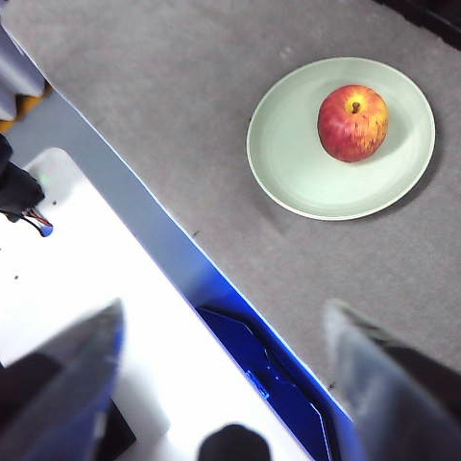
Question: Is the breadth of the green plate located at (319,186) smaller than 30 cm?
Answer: yes

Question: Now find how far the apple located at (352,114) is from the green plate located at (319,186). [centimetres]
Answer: about 8.9 cm

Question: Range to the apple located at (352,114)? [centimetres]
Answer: about 42.8 cm

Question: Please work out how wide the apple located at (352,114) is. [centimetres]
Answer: about 6.7 cm

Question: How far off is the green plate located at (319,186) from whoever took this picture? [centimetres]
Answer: about 48.4 cm

